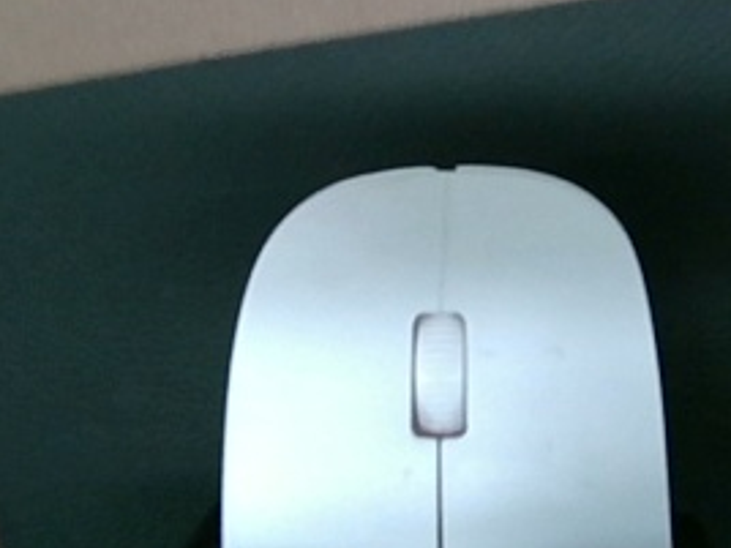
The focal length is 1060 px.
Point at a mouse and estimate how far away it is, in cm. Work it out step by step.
Pixel: (448, 475)
Edge pixels: (222, 483), (666, 483)
Size in pixels = 666 − 222 = 444 px
Physical size ≈ 5.7 cm
Depth = focal length × physical size ÷ size in pixels = 1060 × 5.7 ÷ 444 = 13.6 cm
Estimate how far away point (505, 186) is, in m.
0.149
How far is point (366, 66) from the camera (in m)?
0.168
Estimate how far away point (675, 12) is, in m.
0.164
